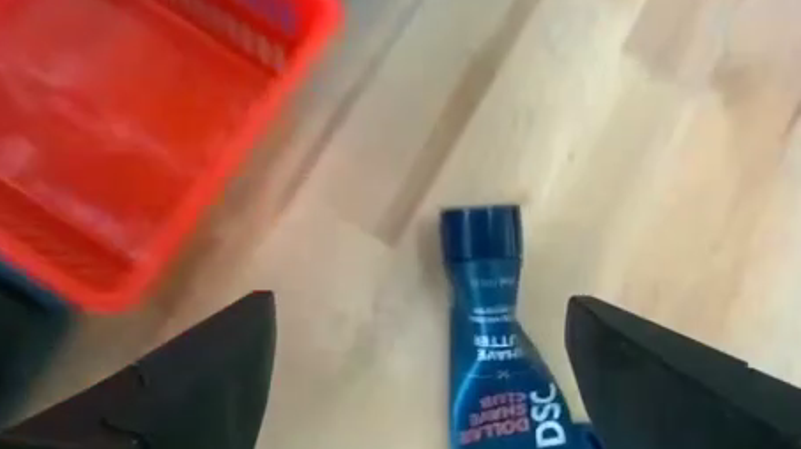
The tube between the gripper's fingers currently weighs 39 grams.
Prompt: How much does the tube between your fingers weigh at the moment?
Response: 39 grams

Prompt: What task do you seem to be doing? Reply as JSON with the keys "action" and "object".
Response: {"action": "reaching to grasp", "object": "shave butter tube"}

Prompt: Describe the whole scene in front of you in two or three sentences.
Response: A dark blue Dollar Shave Club tube lies on a light wooden surface, between the two black fingers of your gripper. A bright red plastic basket is partly in view at the upper left, slightly blurred. Part of something dark shows at the left edge.

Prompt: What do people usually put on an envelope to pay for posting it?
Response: A postage stamp

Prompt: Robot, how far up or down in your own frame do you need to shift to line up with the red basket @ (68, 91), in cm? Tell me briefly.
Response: Estimate: 2.5 centimetres up.

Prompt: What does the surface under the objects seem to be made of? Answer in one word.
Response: Wood

